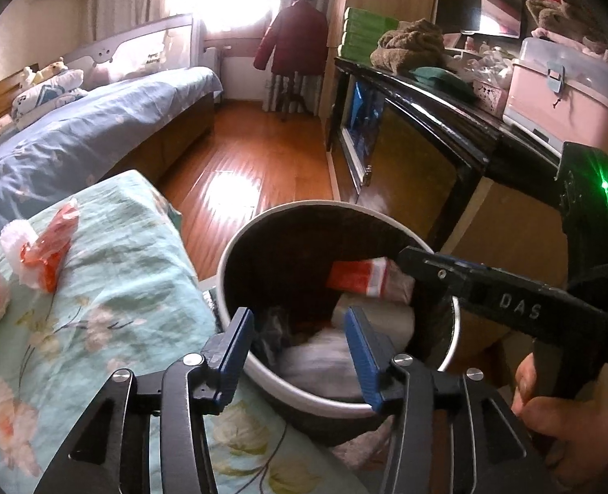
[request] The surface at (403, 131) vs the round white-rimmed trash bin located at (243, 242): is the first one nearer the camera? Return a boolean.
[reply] False
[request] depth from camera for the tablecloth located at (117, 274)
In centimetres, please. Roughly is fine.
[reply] That's 19 centimetres.
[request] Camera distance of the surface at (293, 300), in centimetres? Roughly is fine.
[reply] Around 27 centimetres.
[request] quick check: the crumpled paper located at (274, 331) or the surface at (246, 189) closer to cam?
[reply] The crumpled paper located at (274, 331) is closest.
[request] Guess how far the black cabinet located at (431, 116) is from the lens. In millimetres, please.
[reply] Maybe 296 millimetres.
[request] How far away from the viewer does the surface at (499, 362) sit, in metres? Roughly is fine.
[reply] Approximately 0.61 metres.
